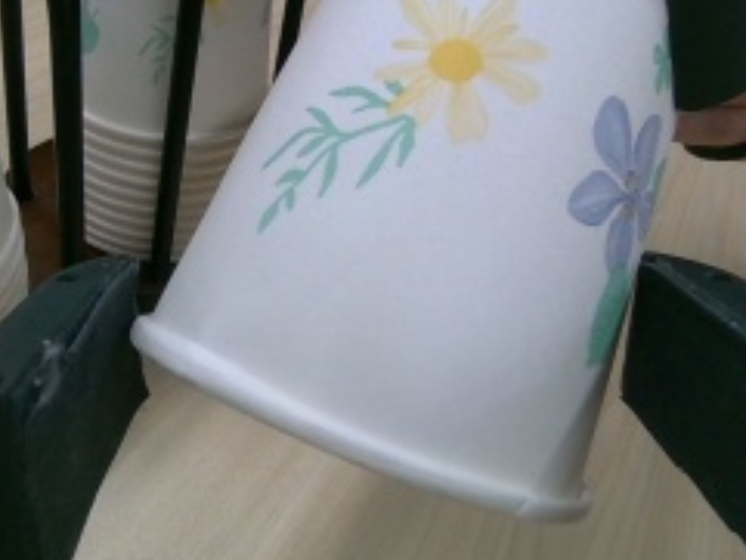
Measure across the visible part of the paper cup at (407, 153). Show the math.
True size ≈ 5.1 cm
Edge pixels: (258, 120), (650, 209)
Size in pixels = √((650 − 258)² + (209 − 120)²) = 402 px
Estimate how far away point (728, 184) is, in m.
0.421
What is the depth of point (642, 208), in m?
0.085
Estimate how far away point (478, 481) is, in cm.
7.2
